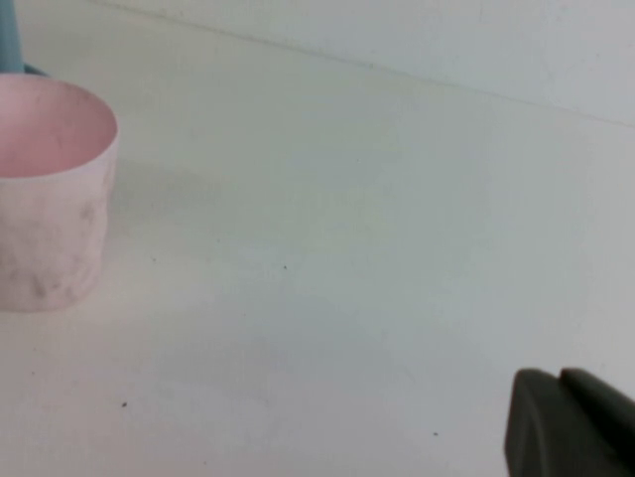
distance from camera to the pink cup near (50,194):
23.0 cm
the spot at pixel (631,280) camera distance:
41.5 cm
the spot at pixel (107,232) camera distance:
33.6 cm
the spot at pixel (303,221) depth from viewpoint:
38.1 cm
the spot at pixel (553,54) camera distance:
55.8 cm
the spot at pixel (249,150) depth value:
42.5 cm
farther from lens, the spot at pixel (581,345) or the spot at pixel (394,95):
The spot at pixel (394,95)
